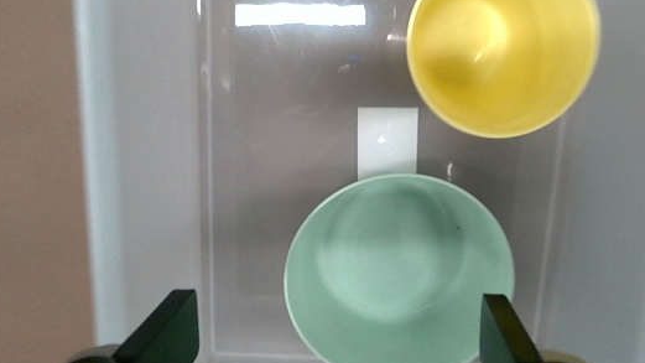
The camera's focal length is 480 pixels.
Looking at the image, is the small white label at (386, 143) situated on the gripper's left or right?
Right
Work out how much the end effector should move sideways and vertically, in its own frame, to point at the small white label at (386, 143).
Right 0.8 in, up 1.9 in
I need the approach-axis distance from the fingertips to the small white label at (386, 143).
About 5.0 in
